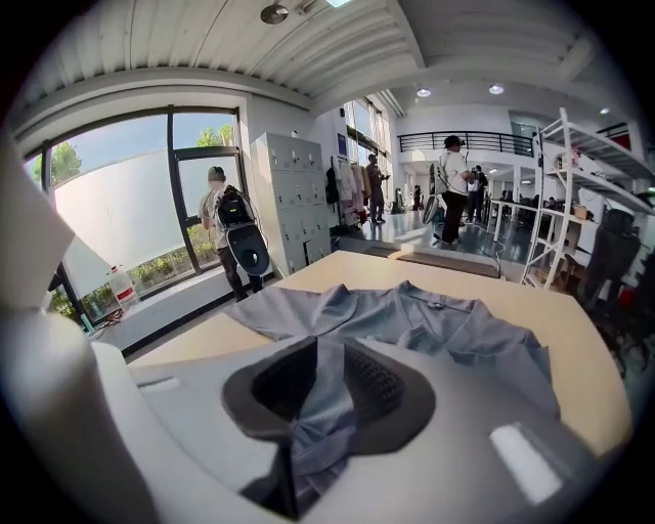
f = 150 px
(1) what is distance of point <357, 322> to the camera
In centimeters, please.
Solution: 29.4 cm.
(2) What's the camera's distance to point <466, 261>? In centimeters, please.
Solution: 169.5 cm.
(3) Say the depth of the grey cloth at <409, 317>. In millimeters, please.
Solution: 295 mm.
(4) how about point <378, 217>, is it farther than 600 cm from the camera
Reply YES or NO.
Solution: NO.
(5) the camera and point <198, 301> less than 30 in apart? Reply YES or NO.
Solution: NO.
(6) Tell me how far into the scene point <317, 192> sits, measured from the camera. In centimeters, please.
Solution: 210.5 cm.
